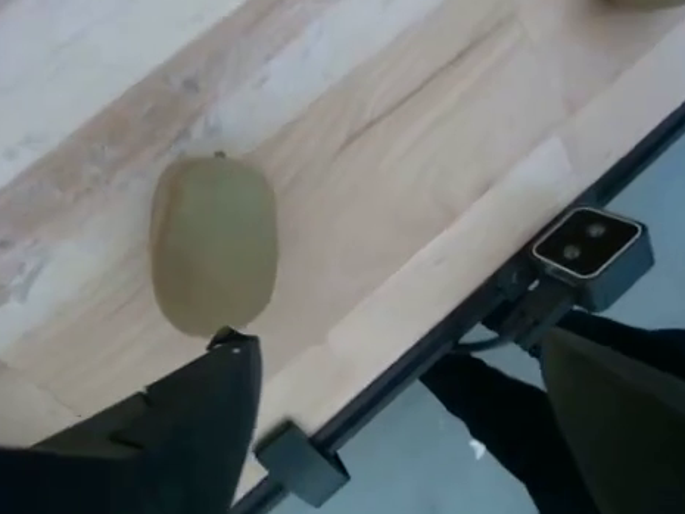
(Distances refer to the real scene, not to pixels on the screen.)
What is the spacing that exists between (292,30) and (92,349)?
16.0 centimetres

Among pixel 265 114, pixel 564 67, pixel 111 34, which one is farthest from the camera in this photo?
pixel 564 67

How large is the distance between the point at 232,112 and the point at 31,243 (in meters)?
0.09

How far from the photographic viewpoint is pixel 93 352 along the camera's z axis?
206 millimetres

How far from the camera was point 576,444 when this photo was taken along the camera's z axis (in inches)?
3.53

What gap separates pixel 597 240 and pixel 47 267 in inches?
10.09

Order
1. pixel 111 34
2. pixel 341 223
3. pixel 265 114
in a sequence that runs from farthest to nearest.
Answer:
1. pixel 341 223
2. pixel 265 114
3. pixel 111 34

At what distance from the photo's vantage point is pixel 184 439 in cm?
7.0

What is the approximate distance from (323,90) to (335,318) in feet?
0.36

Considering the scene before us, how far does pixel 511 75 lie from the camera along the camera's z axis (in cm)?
24.1

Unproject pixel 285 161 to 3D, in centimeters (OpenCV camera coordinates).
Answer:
(-2.5, -4.2, 21.3)

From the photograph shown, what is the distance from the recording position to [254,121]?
0.20 meters

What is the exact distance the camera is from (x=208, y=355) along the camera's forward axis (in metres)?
0.09

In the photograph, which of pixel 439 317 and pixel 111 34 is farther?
pixel 439 317

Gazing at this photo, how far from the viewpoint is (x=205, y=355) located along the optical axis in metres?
0.09

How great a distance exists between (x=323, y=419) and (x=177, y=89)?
0.18m

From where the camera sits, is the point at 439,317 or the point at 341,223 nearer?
the point at 341,223

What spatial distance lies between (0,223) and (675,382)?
214 millimetres

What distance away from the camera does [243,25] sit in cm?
19.2

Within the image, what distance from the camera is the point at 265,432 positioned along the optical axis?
0.25 meters

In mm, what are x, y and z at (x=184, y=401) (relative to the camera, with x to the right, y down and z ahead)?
(-24, 22, 72)

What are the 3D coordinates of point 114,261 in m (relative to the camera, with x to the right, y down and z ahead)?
(-0.094, 0.002, 0.199)

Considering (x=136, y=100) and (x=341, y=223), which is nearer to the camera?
(x=136, y=100)
